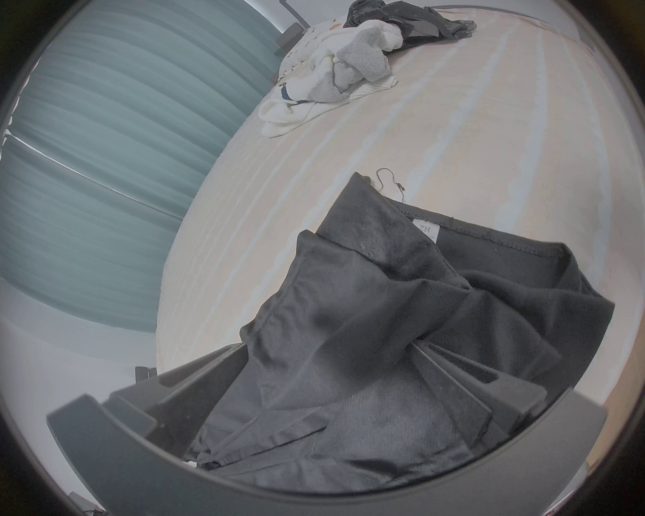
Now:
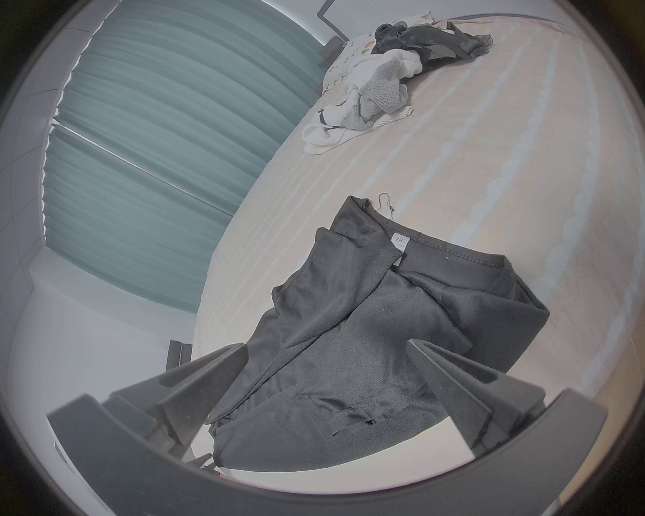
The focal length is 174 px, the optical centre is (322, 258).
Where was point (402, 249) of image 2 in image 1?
[434, 240]
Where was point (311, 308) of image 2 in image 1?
[300, 338]
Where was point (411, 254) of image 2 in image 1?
[446, 247]
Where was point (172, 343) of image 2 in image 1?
[138, 369]
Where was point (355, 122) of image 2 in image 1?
[328, 92]
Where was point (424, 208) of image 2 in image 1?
[447, 185]
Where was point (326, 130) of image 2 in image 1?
[288, 106]
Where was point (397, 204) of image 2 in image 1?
[408, 181]
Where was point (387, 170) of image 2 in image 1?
[380, 142]
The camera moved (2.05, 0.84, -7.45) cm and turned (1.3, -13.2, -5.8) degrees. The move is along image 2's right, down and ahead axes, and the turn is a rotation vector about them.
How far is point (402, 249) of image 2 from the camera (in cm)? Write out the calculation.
Same point in image 1: (434, 240)
Lens distortion: too large to triangulate
Depth: about 16.4 cm
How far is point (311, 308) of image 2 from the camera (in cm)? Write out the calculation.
Same point in image 1: (300, 338)
Lens distortion: small
Without the rotation = (300, 338) rotated by (-1.3, 13.2, 5.8) degrees = (332, 342)
Parallax in y = 342 - 308 = 34 px
Pixels from centre = 342 - 258 = 84 px
Depth = (focal length * move down - pixels from centre * move ahead) / parallax = (174 * 0.84 - 84 * (-7.45)) / 34 = (146.16 - (-625.8)) / 34 = 771.96 / 34 = 22.7 cm
